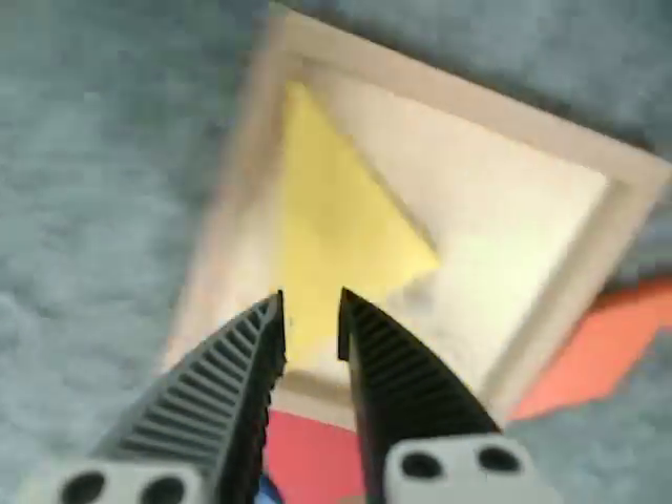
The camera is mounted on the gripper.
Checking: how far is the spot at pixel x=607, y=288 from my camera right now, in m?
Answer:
Maybe 0.151 metres.
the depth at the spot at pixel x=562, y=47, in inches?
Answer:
Roughly 4.8 inches.
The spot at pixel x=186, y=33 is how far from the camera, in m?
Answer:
The camera is 0.123 metres from the spot at pixel x=186, y=33.
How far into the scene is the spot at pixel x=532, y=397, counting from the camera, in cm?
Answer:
Estimated at 16.8 centimetres.
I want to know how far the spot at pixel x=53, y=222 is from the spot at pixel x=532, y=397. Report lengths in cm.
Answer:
Somewhere around 16.8 centimetres.
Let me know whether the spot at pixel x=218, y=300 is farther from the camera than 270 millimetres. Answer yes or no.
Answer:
No
